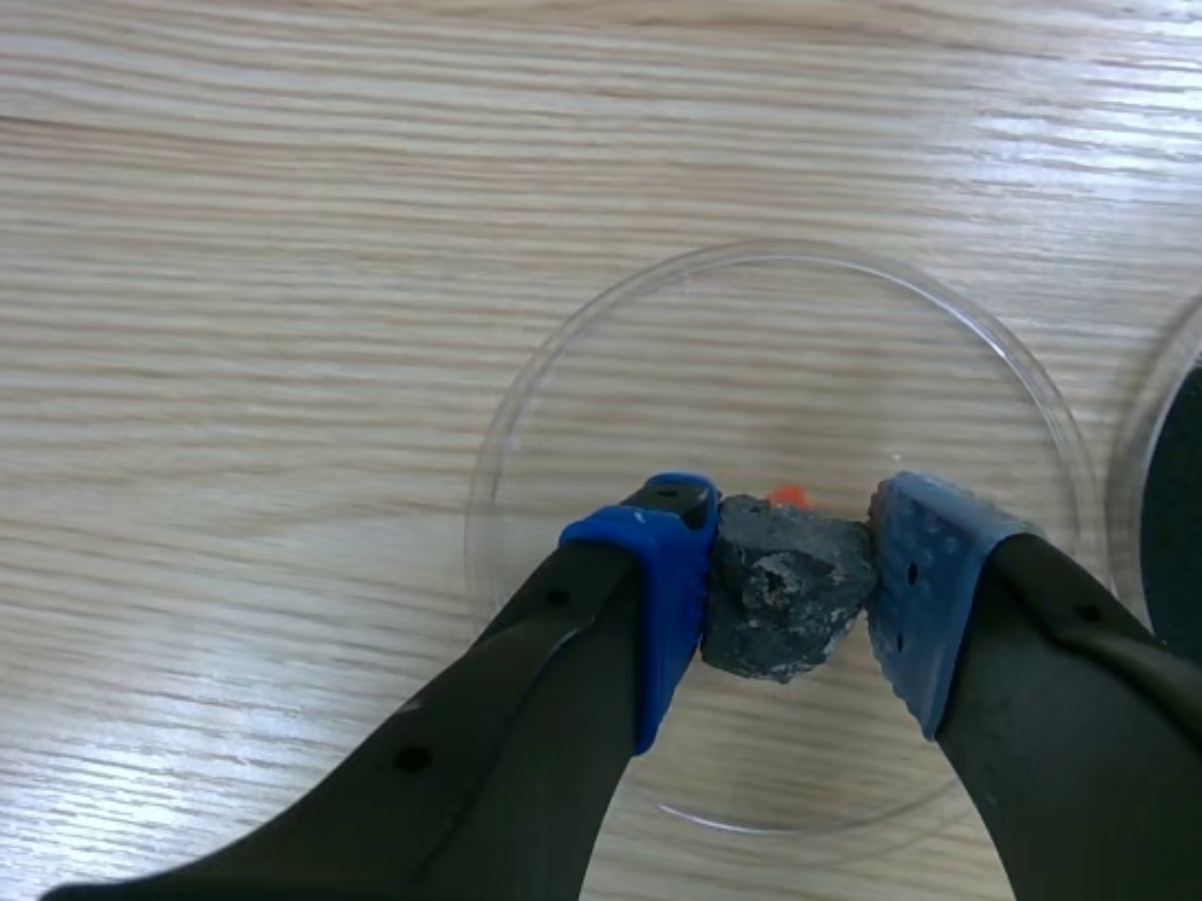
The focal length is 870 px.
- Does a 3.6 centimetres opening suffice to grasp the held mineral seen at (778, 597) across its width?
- Yes
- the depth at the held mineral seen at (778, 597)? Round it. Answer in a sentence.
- Relative to the camera, the held mineral seen at (778, 597) sits at a depth of 13 centimetres.
